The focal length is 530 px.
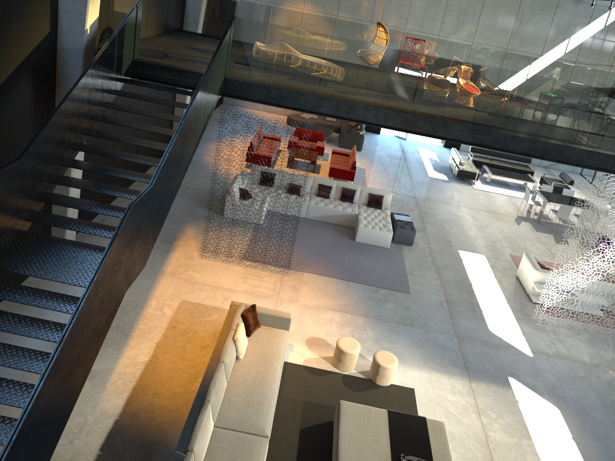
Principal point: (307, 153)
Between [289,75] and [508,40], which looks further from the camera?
[508,40]

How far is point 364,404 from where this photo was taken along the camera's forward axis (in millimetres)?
7916

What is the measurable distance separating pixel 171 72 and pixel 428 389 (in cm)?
710

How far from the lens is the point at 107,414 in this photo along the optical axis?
22.8 feet

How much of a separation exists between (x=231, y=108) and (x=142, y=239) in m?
16.1

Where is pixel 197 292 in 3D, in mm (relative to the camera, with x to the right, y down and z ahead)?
(-2039, 2589, 9805)

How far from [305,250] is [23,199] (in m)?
6.49

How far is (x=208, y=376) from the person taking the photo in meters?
7.09

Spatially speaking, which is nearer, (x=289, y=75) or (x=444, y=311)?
(x=444, y=311)

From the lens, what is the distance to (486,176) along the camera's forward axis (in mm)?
19871

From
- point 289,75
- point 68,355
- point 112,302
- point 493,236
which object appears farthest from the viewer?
point 289,75

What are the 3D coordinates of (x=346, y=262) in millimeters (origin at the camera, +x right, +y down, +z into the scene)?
(871, 2454, 11850)

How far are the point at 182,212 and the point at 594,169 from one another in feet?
29.2

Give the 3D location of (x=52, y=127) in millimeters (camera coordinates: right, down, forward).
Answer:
(-3562, -363, 7364)

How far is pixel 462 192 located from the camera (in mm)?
17706

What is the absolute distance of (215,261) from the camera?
1092 centimetres

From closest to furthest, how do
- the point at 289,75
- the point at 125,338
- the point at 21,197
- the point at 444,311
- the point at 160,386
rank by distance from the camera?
the point at 21,197 → the point at 160,386 → the point at 125,338 → the point at 444,311 → the point at 289,75

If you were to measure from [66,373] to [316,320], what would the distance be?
5249 mm

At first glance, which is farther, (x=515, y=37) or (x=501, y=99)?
(x=515, y=37)

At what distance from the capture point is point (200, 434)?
610 centimetres

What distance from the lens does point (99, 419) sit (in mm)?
6855

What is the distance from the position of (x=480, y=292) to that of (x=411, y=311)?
2127 mm

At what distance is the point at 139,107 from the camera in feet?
42.8
